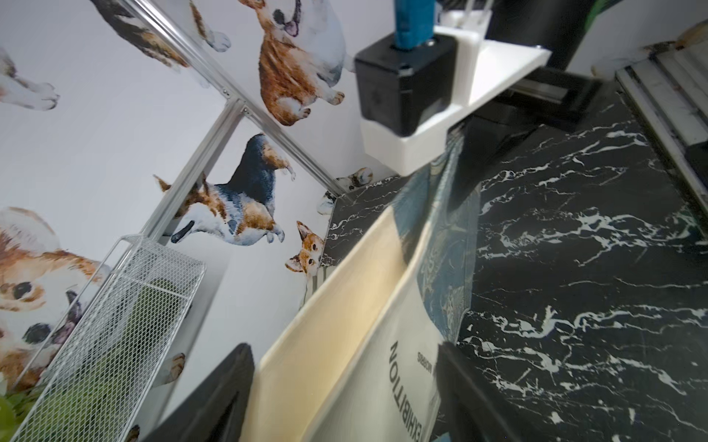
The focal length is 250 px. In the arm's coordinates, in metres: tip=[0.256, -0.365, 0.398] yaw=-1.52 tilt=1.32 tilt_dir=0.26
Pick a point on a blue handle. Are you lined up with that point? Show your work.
Blue handle: at (409, 30)
Going straight down, the gripper lands at: (541, 438)
Error right in the image: about 0.070 m, ignoring height (the point only appears left of the landing spot because of the viewpoint)
Error up in the image: about 0.074 m
Image right, in the arm's axes = (cos(yaw), sin(yaw)) = (cos(-1.52), sin(-1.52)) = (0.051, -0.999)
Image up, in the arm's axes = (-sin(yaw), cos(yaw)) = (0.999, 0.051)
Move = error right * image right + error up * image up = 0.070 * (0.051, -0.999) + 0.074 * (0.999, 0.051) = (0.077, -0.066) m
New position = tip + move = (0.256, -0.365) + (0.077, -0.066) = (0.333, -0.431) m
Length of the move = sqrt(0.077^2 + (-0.066)^2) = 0.101 m
Lined up (within 0.02 m)? 0.101 >= 0.02, so no
